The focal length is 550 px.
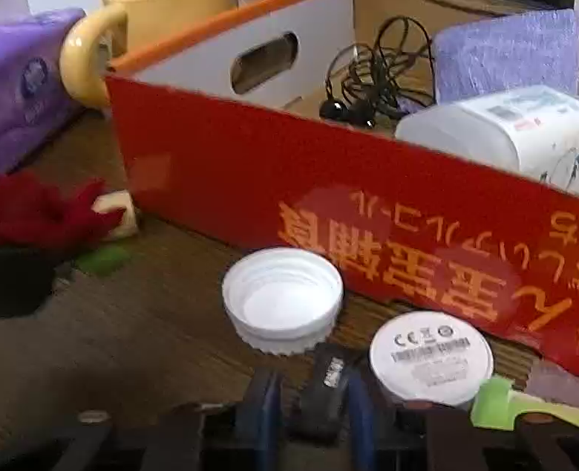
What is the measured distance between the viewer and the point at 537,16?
303 mm

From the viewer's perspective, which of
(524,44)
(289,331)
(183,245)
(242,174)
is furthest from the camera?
(524,44)

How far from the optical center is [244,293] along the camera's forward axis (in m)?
0.193

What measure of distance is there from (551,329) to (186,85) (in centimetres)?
19.5

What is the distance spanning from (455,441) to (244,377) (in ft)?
0.360

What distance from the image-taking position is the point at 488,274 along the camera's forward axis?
166mm

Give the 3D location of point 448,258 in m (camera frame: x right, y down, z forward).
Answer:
(0.051, 0.007, 0.172)

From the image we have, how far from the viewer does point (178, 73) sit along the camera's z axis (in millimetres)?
252

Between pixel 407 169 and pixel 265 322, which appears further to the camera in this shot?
pixel 265 322

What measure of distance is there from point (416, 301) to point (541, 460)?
12.2 cm

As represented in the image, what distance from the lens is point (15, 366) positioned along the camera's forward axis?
0.186 meters

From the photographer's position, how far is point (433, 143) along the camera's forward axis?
7.22 inches

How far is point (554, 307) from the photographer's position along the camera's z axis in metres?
0.159

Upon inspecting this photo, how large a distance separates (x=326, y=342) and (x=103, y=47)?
0.808 ft

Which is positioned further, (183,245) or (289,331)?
(183,245)

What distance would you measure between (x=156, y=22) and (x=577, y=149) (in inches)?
10.30

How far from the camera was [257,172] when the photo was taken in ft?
0.648

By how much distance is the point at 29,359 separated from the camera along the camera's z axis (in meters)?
0.188

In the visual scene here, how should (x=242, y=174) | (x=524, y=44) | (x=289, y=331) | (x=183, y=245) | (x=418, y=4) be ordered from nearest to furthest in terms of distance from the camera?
(x=289, y=331) < (x=242, y=174) < (x=183, y=245) < (x=524, y=44) < (x=418, y=4)

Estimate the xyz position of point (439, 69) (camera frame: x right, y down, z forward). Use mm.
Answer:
(91, -102, 318)

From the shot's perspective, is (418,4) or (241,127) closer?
(241,127)

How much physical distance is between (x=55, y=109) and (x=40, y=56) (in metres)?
0.037

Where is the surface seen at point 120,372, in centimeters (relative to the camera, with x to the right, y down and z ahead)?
(-6.0, 4.8, 18.4)
